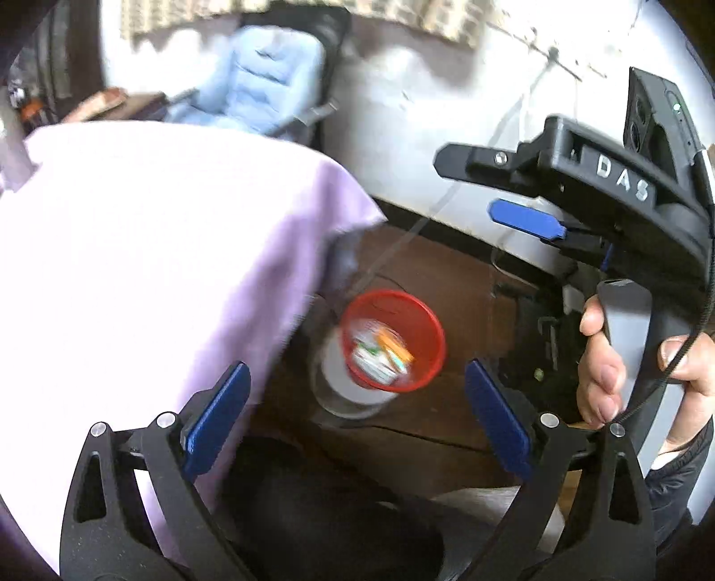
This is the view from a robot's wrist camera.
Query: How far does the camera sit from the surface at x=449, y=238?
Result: 1.204m
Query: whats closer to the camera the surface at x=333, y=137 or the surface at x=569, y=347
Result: The surface at x=569, y=347
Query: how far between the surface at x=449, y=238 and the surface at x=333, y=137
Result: 0.671m
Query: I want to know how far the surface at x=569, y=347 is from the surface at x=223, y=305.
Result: 0.819m
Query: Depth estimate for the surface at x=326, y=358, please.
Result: 0.636m
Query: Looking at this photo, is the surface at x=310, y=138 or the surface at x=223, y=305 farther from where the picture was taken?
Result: The surface at x=310, y=138
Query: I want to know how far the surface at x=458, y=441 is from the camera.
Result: 0.814m
